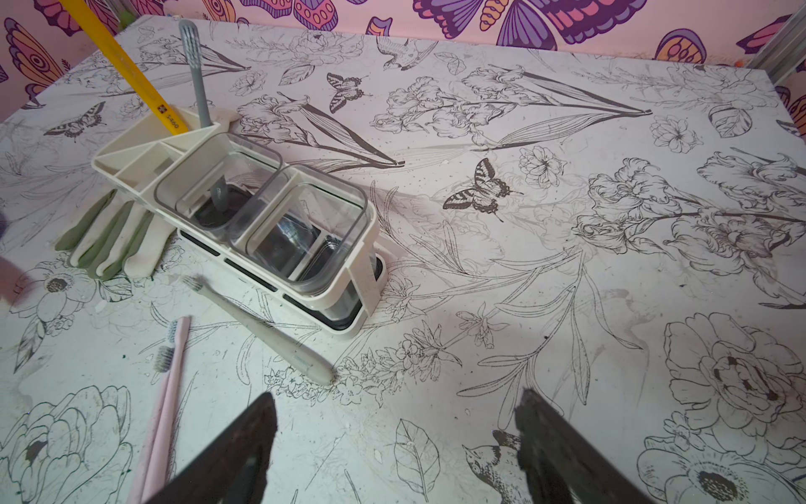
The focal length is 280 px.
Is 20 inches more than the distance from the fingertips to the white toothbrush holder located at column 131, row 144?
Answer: Yes.
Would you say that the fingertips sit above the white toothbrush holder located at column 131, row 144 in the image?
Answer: No.
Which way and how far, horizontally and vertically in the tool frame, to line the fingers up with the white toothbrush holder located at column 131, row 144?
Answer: 9.0 inches left, 2.1 inches up.
